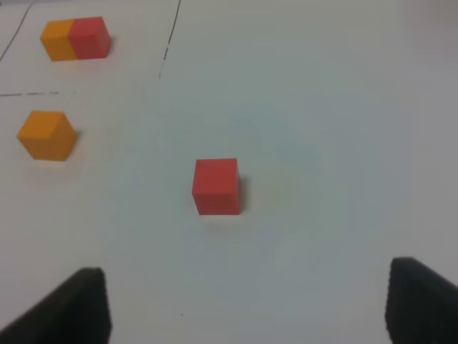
Is the orange cube at 46,135 rightward of where the gripper currently is? Answer: nope
Forward gap along the gripper's axis between gripper tips and the orange cube at 46,135 in inches? Round it. Reply in plain English. Answer: Ignoring sideways offset, the orange cube at 46,135 is ahead of the fingertips along the tool axis by 14 in.
Along the gripper's pointing direction, how far is the fingertip plane from the red cube at 217,186 in inches? Round it. Reply in plain English. Answer: Looking down the gripper's axis, the fingertips are behind the red cube at 217,186 by 10 in.
Would the gripper have to move left or right to meet the red cube at 217,186? Reply in plain English. Answer: Aligning the TCP with the red cube at 217,186 requires a shift to the left.
